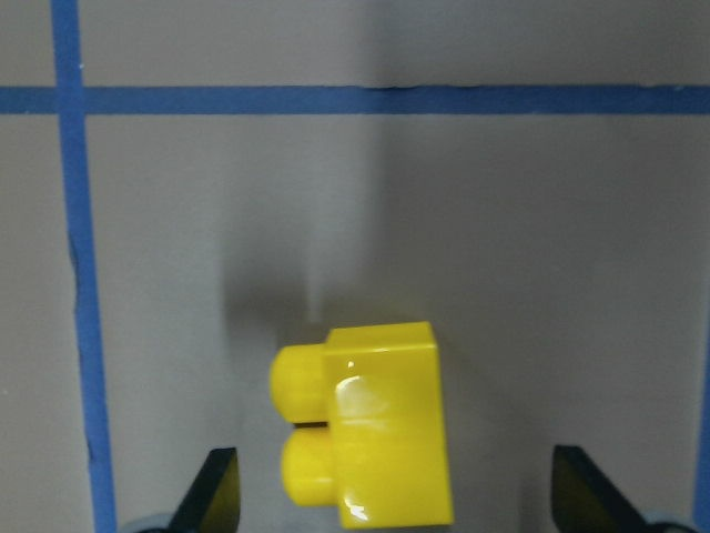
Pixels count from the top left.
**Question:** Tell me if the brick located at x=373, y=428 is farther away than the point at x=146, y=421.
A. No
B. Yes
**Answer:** A

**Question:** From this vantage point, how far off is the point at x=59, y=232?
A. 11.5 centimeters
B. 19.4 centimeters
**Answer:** B

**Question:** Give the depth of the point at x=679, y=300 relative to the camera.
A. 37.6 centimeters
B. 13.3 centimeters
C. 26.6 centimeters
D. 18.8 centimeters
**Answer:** D

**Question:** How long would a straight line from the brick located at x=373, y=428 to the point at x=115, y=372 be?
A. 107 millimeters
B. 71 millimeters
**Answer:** A

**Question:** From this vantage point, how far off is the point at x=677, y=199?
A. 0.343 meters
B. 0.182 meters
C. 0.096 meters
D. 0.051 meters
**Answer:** B

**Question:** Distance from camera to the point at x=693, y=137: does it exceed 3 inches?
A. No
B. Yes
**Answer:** B

